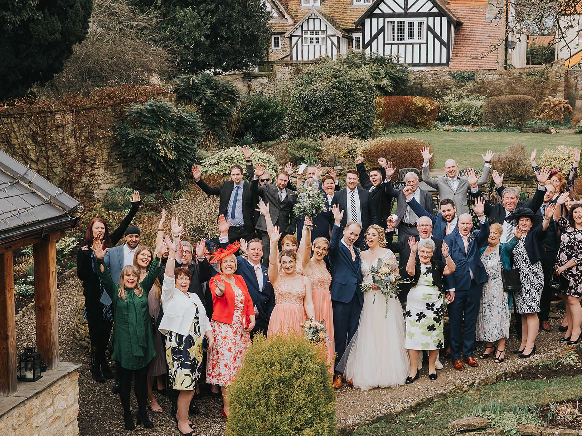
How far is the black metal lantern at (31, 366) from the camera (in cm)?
613.7
